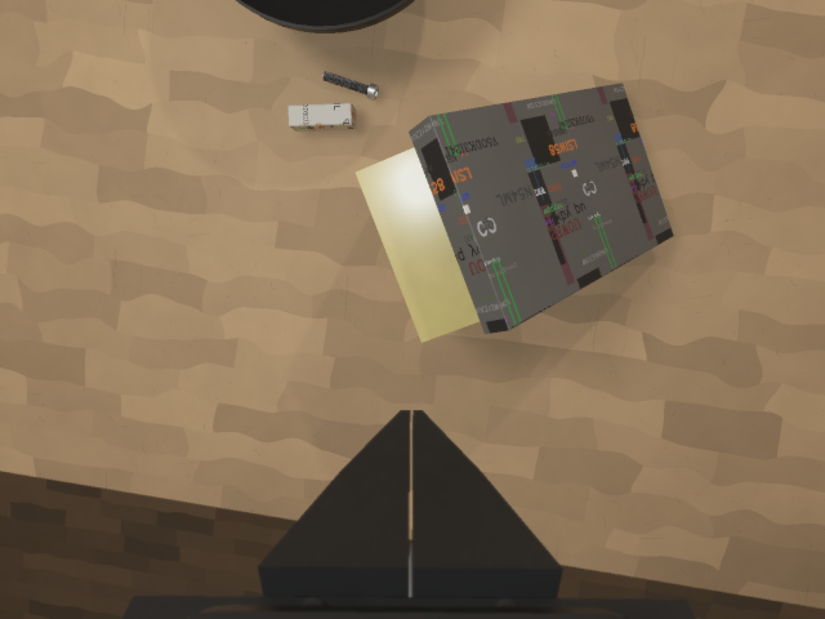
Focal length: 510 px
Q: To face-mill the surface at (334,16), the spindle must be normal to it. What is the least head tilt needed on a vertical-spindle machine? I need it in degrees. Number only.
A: 46
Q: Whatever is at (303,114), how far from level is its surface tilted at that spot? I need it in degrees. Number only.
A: 0
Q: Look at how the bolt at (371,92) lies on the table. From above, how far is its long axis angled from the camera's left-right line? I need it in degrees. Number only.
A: 19
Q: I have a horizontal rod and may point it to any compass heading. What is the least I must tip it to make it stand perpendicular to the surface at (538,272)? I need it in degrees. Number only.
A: 47
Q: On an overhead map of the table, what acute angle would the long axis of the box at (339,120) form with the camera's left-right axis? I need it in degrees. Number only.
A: 1
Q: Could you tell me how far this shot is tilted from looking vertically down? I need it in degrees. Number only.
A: 9
